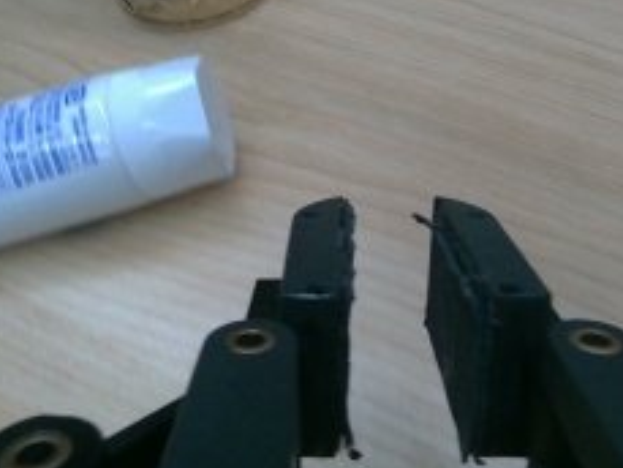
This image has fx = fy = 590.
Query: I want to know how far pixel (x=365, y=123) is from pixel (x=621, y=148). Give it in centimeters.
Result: about 8.2 cm
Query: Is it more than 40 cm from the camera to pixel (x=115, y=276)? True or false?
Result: false
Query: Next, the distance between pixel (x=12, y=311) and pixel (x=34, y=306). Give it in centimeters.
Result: about 0.6 cm
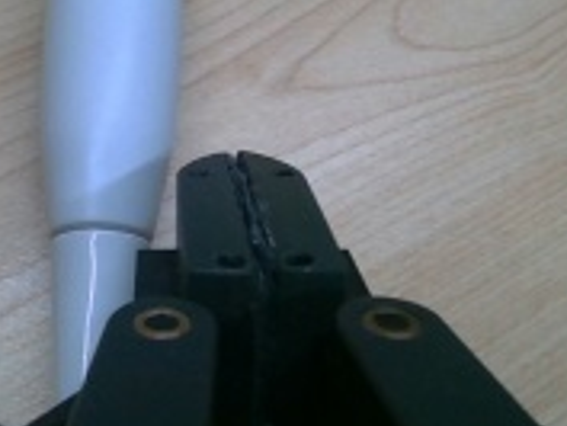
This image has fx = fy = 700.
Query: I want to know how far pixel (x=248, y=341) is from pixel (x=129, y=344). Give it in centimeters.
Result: about 1.6 cm
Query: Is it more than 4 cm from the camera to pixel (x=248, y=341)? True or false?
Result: true
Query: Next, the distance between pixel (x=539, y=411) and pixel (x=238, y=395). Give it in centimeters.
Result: about 7.3 cm
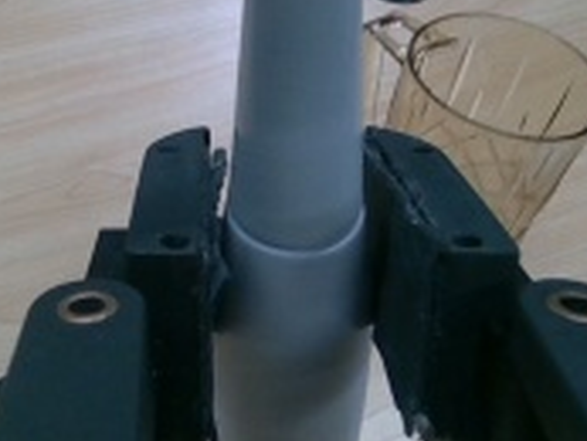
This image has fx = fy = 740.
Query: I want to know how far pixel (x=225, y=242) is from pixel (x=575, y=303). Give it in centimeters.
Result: about 4.1 cm
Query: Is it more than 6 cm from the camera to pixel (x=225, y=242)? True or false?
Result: true
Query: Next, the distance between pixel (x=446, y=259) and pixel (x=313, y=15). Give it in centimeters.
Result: about 3.1 cm
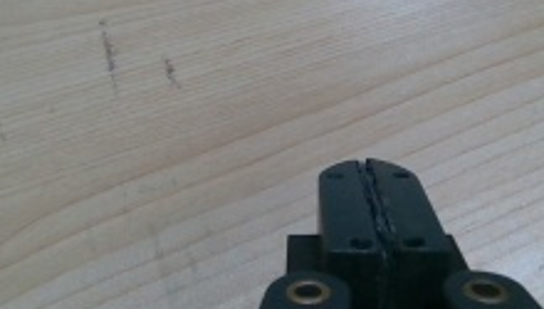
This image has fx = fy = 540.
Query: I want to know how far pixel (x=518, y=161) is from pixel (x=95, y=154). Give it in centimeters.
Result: about 14.3 cm
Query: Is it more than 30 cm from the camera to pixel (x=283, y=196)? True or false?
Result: false
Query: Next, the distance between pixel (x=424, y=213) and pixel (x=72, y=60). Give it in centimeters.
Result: about 17.0 cm
